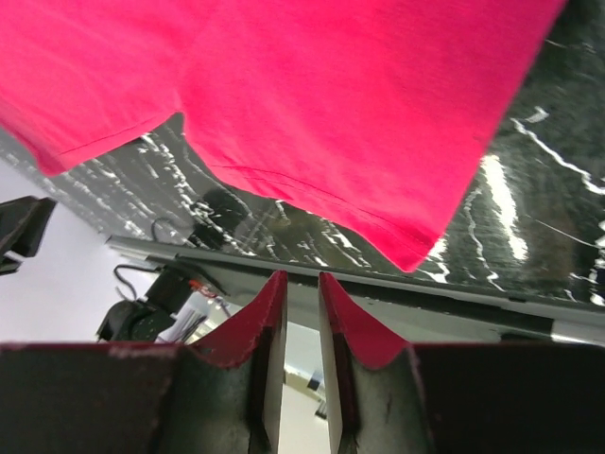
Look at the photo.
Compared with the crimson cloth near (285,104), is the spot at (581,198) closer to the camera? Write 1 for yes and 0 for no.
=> 1
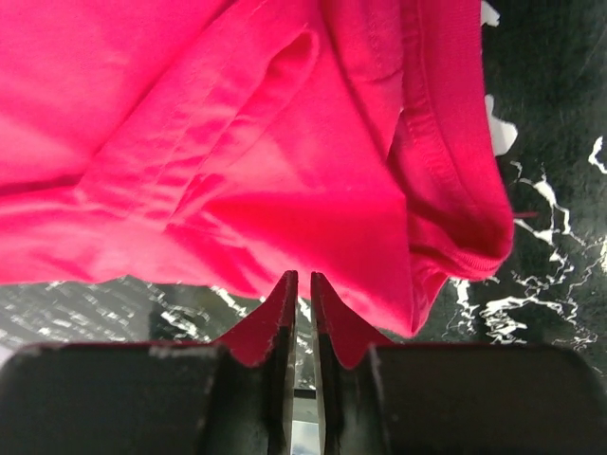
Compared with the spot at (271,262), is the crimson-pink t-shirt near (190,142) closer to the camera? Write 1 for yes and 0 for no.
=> 1
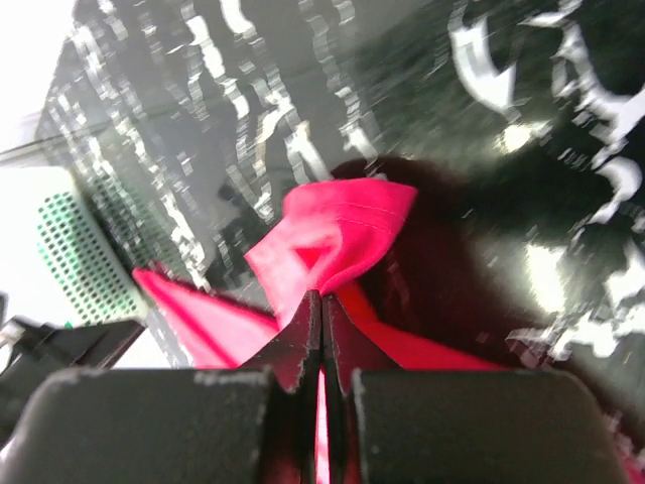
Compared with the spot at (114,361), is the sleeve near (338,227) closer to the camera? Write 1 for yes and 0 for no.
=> 1
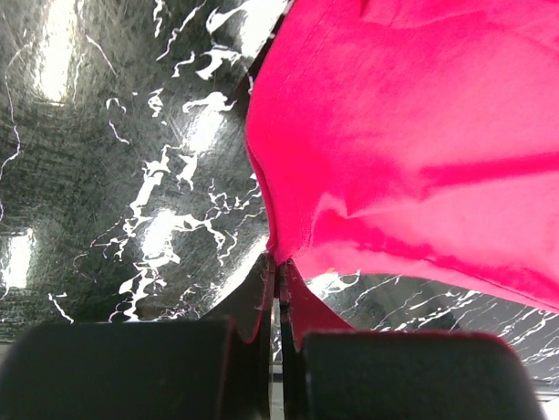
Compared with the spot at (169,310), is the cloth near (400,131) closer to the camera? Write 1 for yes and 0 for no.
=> 1
